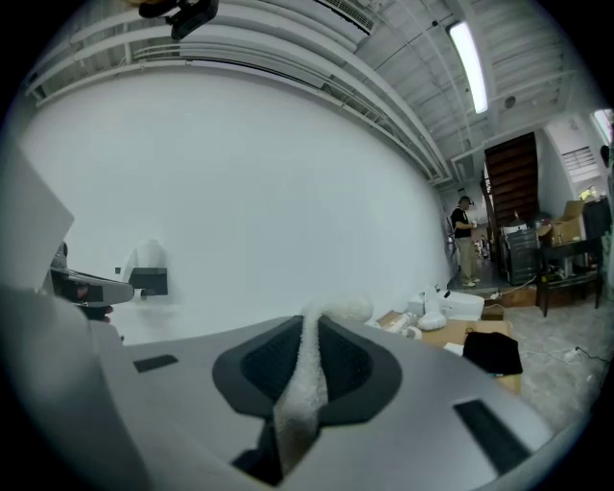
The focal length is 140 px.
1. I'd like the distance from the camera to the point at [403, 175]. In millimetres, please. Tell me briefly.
Seen from the camera, the point at [403, 175] lies at a depth of 1571 millimetres.
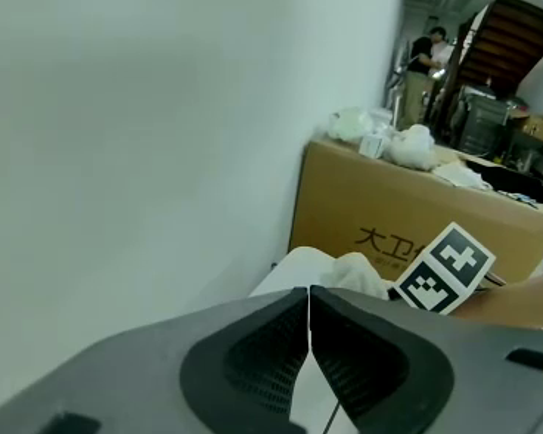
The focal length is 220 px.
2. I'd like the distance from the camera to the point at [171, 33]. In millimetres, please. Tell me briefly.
Seen from the camera, the point at [171, 33] lies at a depth of 175 millimetres.
